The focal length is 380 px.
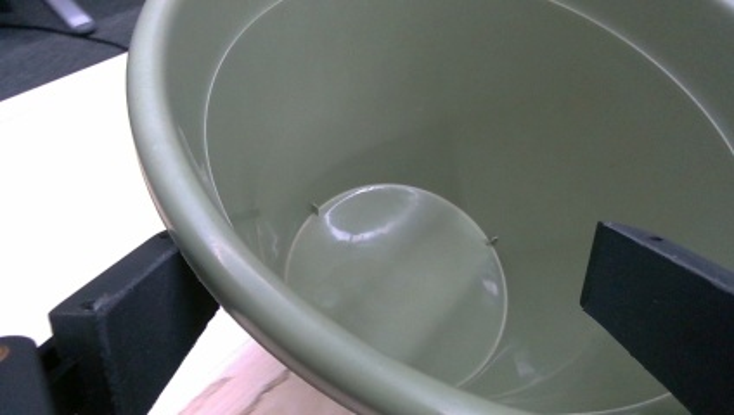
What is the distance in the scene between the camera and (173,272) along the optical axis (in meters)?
0.068

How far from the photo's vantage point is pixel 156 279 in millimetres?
64

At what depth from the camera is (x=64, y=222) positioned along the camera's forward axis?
10.76 inches

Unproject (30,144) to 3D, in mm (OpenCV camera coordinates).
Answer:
(-276, -52, 305)

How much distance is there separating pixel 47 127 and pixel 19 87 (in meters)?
1.296

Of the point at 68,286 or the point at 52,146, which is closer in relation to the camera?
the point at 68,286

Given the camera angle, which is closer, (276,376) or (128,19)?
(276,376)

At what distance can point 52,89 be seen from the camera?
1.113 ft

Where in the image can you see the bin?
[416,286]

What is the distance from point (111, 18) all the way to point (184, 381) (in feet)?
5.674

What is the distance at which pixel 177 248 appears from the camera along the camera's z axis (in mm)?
70

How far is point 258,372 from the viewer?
9.28 inches

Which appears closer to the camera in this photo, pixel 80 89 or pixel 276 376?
pixel 276 376

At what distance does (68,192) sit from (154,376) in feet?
0.974

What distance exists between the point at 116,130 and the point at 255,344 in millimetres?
227

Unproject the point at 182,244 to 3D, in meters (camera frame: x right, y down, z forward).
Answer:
(-0.034, 0.007, 0.068)

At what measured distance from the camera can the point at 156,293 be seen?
0.064 metres

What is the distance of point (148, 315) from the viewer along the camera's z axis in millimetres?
62
